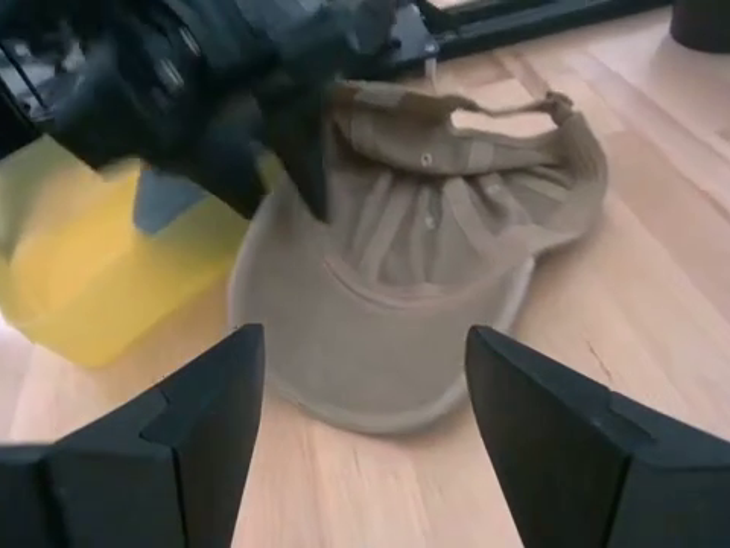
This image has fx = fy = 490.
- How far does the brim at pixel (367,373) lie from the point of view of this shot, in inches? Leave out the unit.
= 11.2
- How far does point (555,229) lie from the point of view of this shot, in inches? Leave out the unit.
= 12.9
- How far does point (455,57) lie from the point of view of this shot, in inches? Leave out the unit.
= 20.1
